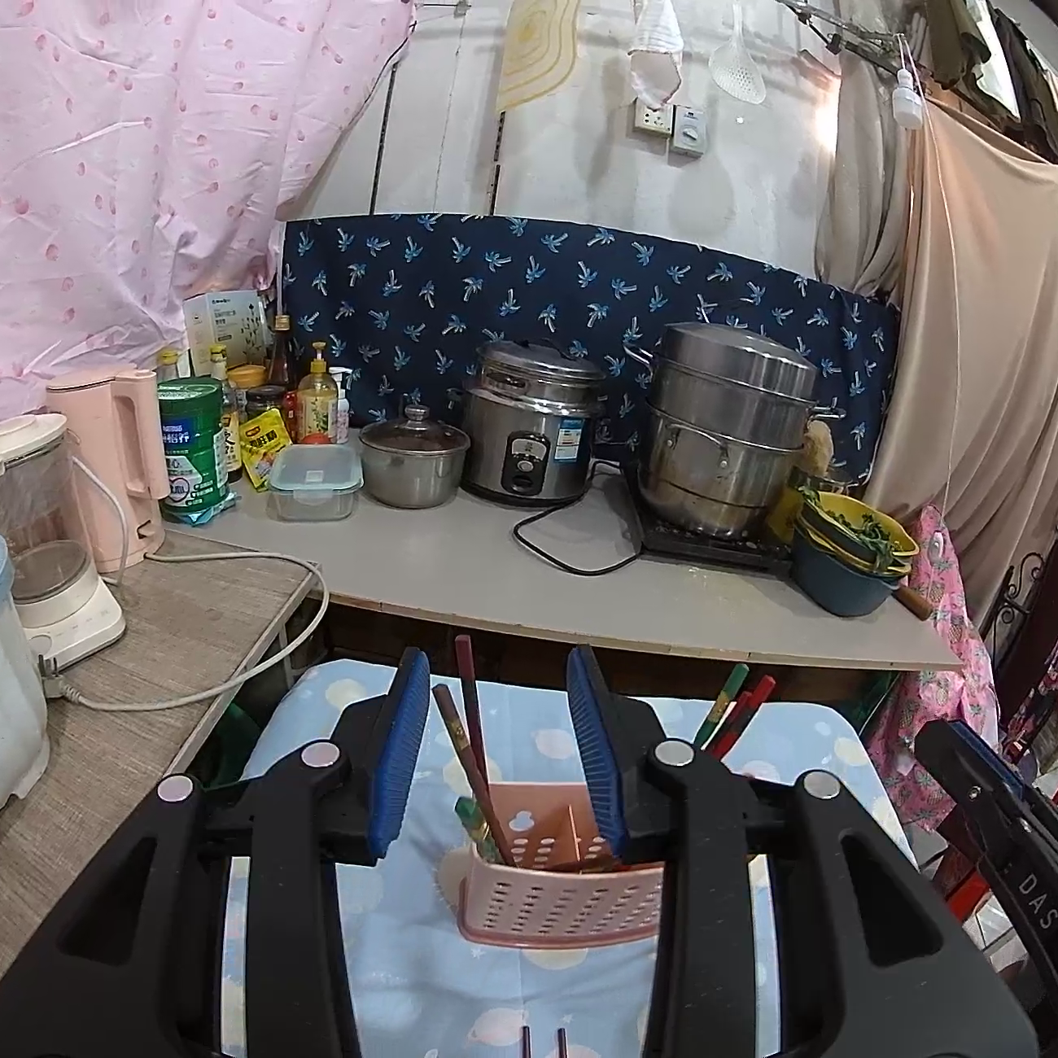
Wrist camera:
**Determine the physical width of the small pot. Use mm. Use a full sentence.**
Edge to edge, the small pot spans 174 mm.

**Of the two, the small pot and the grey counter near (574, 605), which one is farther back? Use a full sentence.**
Between the small pot and the grey counter, the object deeper in the scene is the small pot.

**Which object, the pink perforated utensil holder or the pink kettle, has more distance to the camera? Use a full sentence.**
Comparing the pink kettle and the pink perforated utensil holder, the more distant object is the pink kettle.

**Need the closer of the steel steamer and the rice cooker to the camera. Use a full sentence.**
Of the steel steamer and the rice cooker, the one in front from the camera's view is the steel steamer.

